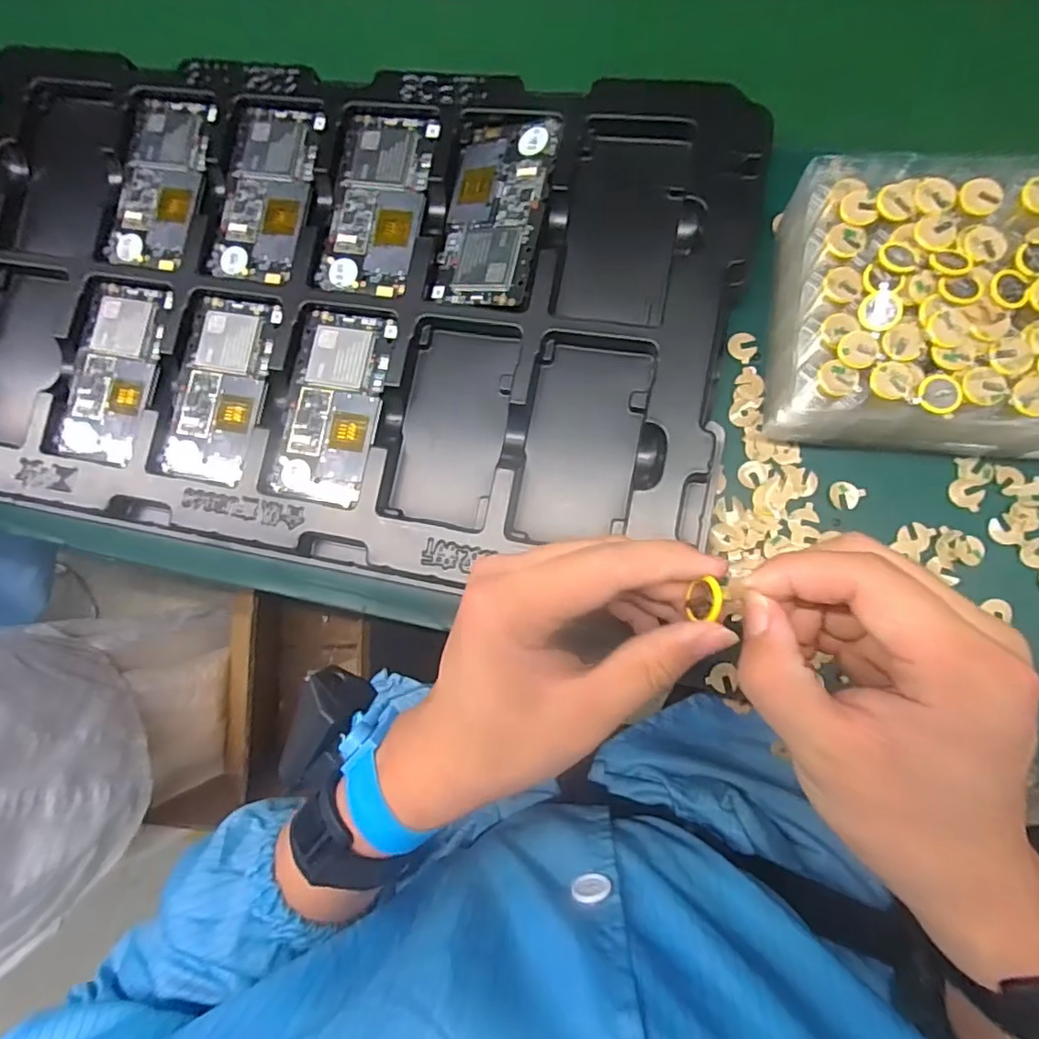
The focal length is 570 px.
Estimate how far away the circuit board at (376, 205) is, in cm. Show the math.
Edges: (397, 116), (359, 293)
Real span ≈ 12.3 cm
Span in the image = √((397 - 359)² + (293 - 116)²) = 181 px
Distance from the camera = focal length × real span / span in the image = 570 × 12.3 / 181 = 38.7 cm
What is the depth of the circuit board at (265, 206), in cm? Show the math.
Edges: (286, 107), (247, 281)
Real span ≈ 12.4 cm
Span in the image = √((286 - 247)² + (281 - 107)²) = 178 px
Distance from the camera = focal length × real span / span in the image = 570 × 12.4 / 178 = 39.7 cm
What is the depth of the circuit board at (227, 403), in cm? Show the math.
Edges: (240, 299), (198, 481)
Real span ≈ 12.8 cm
Span in the image = √((240 - 198)² + (481 - 299)²) = 187 px
Distance from the camera = focal length × real span / span in the image = 570 × 12.8 / 187 = 39.0 cm
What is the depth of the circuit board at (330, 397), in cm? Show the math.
Edges: (356, 313), (309, 500)
Real span ≈ 12.6 cm
Span in the image = √((356 - 309)² + (500 - 313)²) = 193 px
Distance from the camera = focal length × real span / span in the image = 570 × 12.6 / 193 = 37.2 cm
